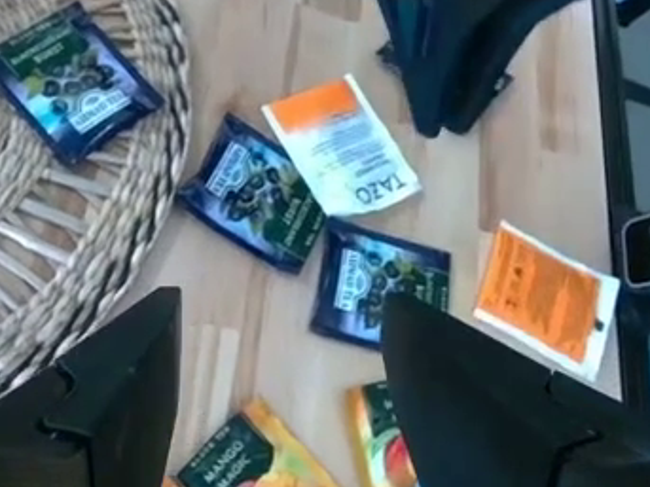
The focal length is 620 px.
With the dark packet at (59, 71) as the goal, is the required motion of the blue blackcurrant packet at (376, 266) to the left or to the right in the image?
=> Left
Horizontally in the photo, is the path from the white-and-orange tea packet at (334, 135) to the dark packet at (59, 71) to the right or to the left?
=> Left
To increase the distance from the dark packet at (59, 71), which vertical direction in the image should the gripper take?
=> Down
